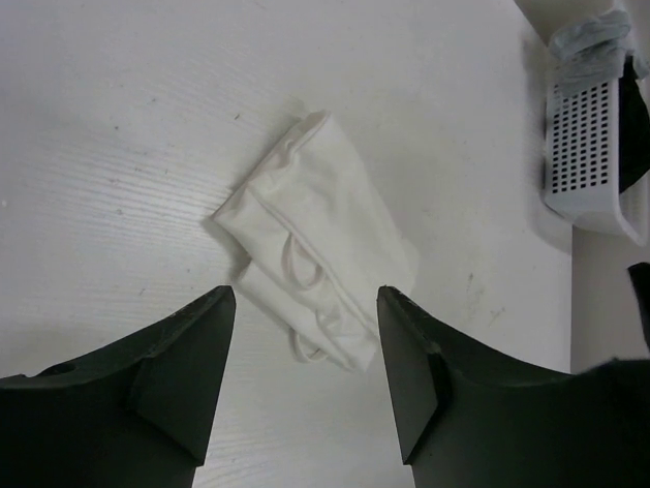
> With the spot at (189, 355) as zero, what's the depth of the spot at (216, 265) (millimetres)? Leave out the unit.
151
> the depth at the spot at (378, 473) (millimetres)? Leave out the unit.
352
> For this image, is the spot at (169, 91) less than 100 millimeters away from the camera?
Nope.
> What distance separates the spot at (216, 265) from the spot at (189, 355) (millimetres)? Leave out the unit.
156
> How long would a straight line from the spot at (345, 336) to the spot at (378, 473) be (millimetres)? Leave out the unit.
134
